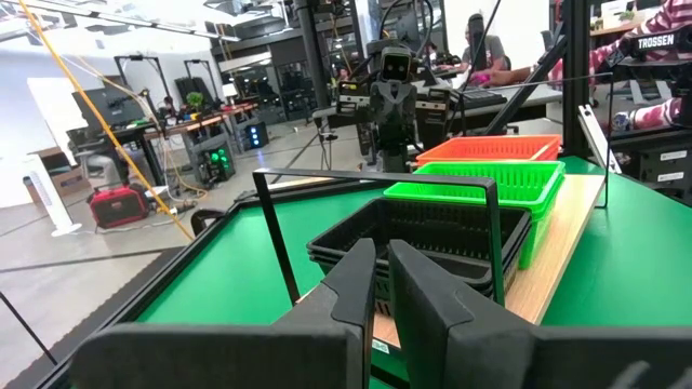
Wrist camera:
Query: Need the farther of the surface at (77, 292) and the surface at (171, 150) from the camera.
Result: the surface at (171, 150)
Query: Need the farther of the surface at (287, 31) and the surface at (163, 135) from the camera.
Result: the surface at (287, 31)
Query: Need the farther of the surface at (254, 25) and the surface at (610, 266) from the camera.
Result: the surface at (254, 25)
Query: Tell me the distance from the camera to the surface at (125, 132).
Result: ~3.78 metres
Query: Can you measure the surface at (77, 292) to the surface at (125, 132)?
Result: ~1.99 metres
